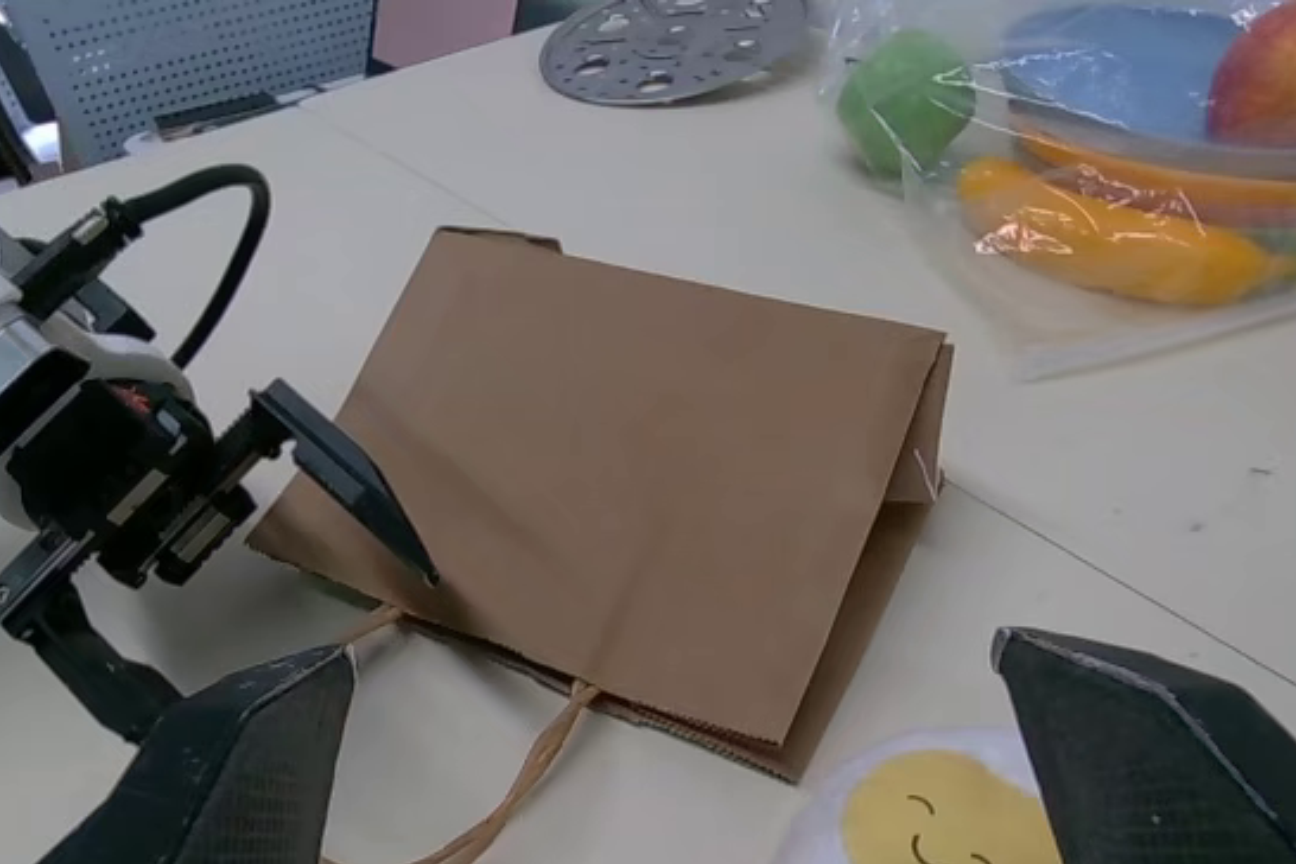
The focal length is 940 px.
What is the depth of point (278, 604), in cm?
34.4
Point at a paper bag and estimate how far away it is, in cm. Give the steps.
Location: (665, 485)
Edges: (523, 667), (700, 286)
Span in the image = √((700 - 523)² + (667 - 286)²) = 420 px
True span ≈ 14.2 cm
Depth = focal length · true span / span in the image = 940 · 14.2 / 420 = 31.8 cm
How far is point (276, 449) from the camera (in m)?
0.29
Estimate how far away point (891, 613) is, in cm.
31.9
